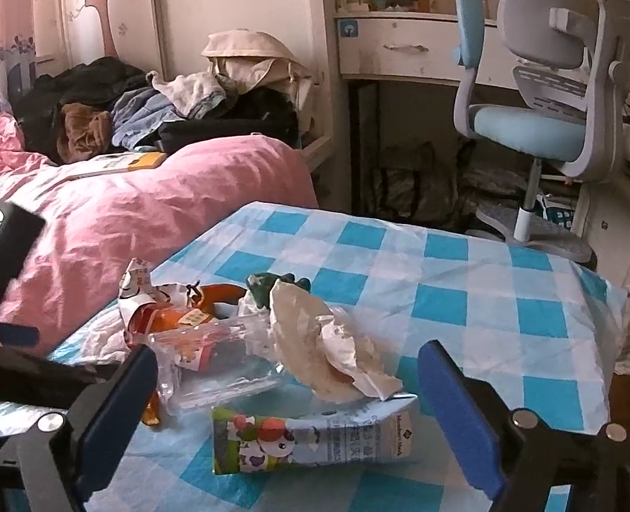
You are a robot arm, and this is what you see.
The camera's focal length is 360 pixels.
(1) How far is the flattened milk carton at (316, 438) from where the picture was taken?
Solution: 7.0 inches
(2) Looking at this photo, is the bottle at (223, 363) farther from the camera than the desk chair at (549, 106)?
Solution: no
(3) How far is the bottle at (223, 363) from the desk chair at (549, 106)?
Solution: 29.6 inches
